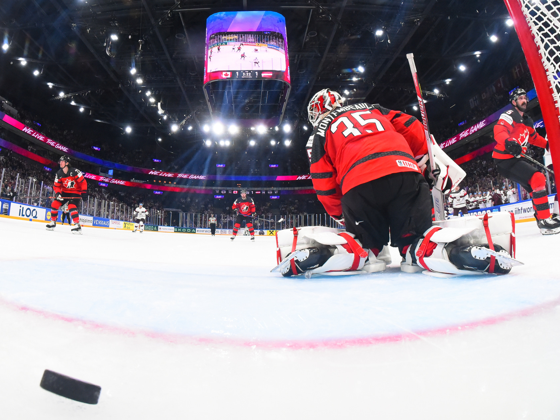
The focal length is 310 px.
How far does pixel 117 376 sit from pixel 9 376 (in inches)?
7.3

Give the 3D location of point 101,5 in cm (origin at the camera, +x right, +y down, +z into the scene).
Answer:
(-618, -710, 1024)

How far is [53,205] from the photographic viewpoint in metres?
7.77

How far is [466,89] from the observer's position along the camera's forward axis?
18205mm

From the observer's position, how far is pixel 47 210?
12836 mm

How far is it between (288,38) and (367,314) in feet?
44.8

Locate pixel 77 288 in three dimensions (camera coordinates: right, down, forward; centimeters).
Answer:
(-87, 34, 126)

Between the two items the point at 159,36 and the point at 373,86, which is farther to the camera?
the point at 373,86

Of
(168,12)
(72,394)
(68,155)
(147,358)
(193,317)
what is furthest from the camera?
(68,155)

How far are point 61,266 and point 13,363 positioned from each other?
1548 millimetres

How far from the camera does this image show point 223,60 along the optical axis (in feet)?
30.4

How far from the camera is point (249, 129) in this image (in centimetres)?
1954

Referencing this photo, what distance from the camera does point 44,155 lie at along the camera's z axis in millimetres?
19654

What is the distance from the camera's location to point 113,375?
568 millimetres

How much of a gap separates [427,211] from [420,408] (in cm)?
164

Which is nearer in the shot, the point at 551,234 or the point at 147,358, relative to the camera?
the point at 147,358

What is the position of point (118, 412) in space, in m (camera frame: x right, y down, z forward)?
(-0.26, 0.33, 0.48)

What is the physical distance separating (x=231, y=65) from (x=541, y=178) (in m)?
8.16

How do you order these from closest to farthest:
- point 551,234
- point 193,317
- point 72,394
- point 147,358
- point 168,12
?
1. point 72,394
2. point 147,358
3. point 193,317
4. point 551,234
5. point 168,12

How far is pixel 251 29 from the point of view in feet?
30.8

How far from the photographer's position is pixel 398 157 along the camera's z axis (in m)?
1.98

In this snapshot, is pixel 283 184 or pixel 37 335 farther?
pixel 283 184

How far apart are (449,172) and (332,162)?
0.93 meters
